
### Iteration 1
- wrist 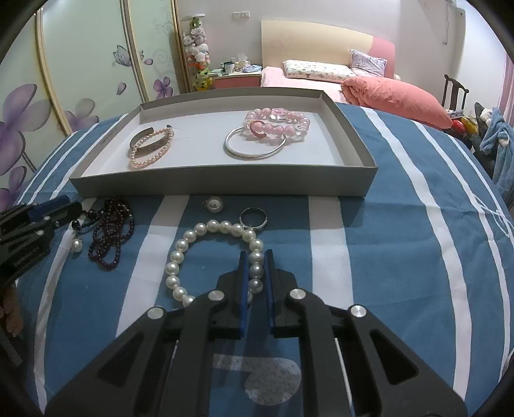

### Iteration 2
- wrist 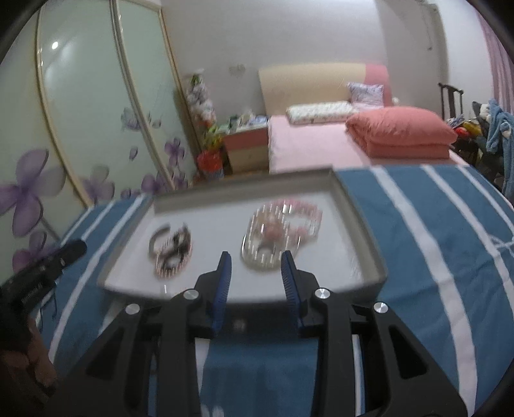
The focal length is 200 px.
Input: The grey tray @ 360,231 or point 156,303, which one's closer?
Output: point 156,303
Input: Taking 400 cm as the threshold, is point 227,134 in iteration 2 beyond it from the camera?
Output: nope
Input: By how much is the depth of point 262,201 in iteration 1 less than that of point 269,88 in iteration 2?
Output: 151 cm
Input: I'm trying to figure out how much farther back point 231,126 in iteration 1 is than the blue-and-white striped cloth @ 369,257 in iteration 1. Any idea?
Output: 12 cm
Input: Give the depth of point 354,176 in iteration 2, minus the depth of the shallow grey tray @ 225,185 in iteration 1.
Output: 15 cm
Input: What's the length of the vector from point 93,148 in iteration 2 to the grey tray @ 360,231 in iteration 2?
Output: 122 cm
